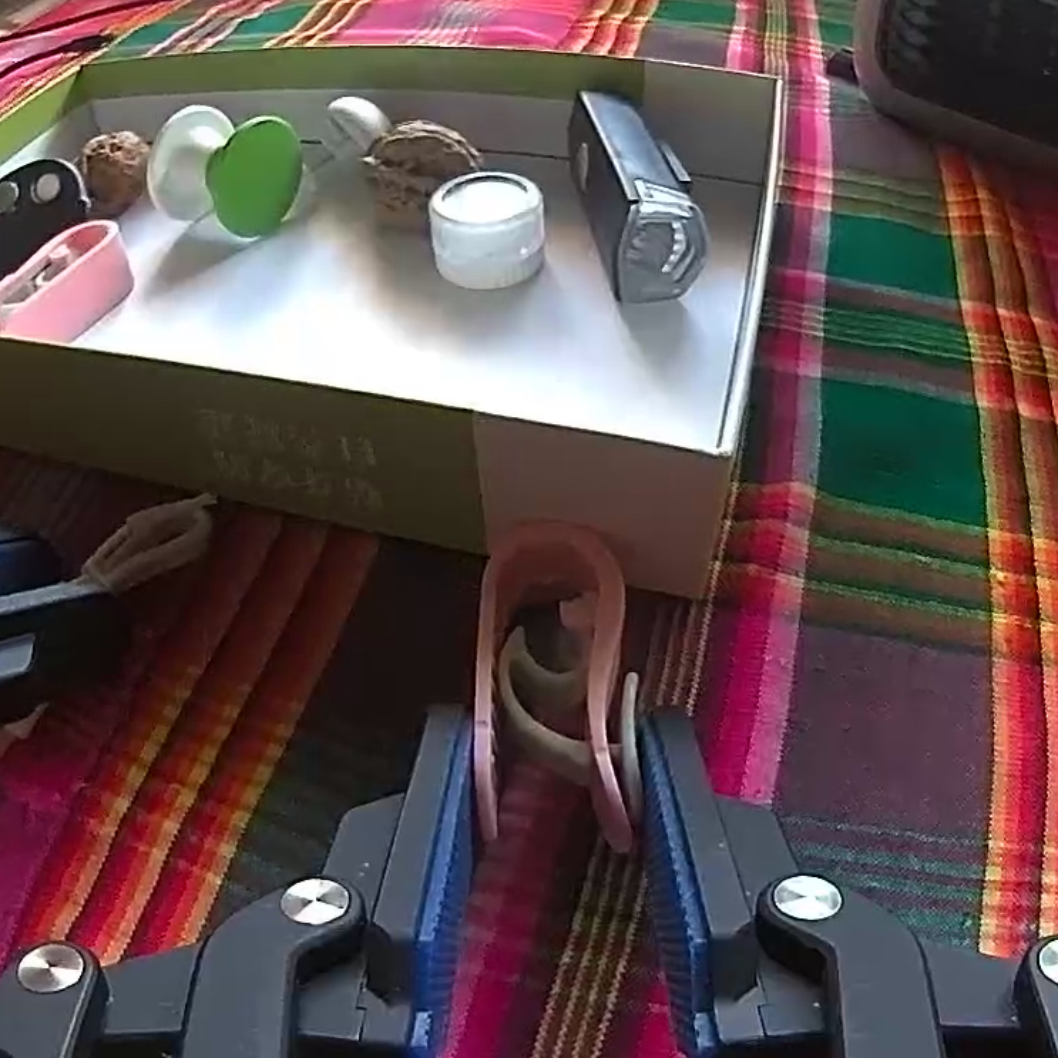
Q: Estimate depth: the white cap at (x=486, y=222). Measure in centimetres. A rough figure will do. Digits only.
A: 19
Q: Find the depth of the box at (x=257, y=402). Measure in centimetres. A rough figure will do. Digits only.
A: 13
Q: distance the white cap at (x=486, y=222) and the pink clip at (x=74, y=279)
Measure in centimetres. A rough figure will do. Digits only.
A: 10
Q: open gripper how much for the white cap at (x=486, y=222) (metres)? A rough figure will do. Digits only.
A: 0.03
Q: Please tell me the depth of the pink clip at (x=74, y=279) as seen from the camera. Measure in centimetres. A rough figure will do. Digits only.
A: 19
